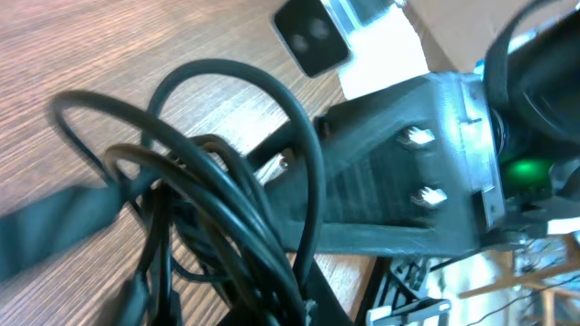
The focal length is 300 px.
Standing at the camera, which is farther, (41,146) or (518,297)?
(518,297)

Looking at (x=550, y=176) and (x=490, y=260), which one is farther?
(x=490, y=260)

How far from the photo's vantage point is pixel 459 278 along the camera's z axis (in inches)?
72.11

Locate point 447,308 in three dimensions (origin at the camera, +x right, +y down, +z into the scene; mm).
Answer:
(188, 173, 350)

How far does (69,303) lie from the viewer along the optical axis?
196mm

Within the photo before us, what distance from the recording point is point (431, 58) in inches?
26.94

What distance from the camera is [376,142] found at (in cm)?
10.7

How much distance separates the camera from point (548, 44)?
138 millimetres

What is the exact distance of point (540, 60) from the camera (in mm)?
139

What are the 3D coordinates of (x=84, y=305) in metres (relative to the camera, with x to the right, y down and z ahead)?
(-0.139, 0.097, 0.200)

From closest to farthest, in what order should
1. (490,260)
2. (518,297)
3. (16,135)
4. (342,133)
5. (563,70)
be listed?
(342,133) < (563,70) < (16,135) < (490,260) < (518,297)

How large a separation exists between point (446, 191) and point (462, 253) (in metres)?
0.027

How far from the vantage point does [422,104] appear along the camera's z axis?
0.106 metres

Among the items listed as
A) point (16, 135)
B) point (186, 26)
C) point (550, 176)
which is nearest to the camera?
point (550, 176)

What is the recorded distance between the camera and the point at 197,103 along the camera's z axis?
297 millimetres

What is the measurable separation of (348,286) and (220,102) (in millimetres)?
248

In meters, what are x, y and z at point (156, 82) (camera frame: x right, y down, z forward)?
(-0.126, -0.076, 0.280)

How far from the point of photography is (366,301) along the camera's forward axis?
335 millimetres

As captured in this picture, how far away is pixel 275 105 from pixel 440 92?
0.263m

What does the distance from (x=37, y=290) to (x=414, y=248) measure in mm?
228

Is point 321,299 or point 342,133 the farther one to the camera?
point 342,133

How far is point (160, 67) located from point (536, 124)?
0.295 metres
